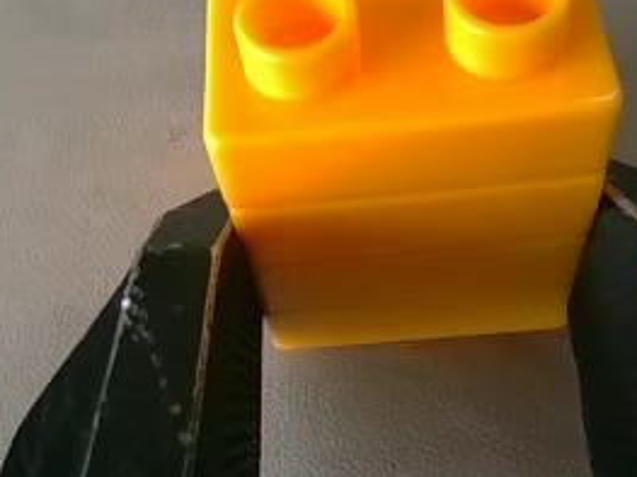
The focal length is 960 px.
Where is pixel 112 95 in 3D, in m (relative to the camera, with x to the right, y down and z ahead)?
(-0.027, -0.019, 0.125)

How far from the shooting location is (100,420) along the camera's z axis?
6.7 cm

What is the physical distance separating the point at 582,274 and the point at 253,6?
0.041 meters

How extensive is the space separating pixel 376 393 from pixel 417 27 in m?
0.040

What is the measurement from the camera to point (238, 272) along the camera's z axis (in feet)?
0.284

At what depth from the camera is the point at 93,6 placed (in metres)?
0.134

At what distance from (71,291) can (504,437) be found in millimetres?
51

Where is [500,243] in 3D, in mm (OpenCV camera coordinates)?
(16, 0, 84)

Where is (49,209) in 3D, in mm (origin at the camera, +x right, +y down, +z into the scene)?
(-33, -4, 117)

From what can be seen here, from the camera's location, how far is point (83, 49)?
12.9 cm

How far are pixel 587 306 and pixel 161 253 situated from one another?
0.041 meters

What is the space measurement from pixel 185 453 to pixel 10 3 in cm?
9.3

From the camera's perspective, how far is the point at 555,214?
0.083 metres

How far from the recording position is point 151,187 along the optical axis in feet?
0.383

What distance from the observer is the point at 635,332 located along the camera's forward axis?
7.7 cm

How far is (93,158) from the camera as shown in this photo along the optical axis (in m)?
0.120

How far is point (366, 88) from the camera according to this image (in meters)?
0.075
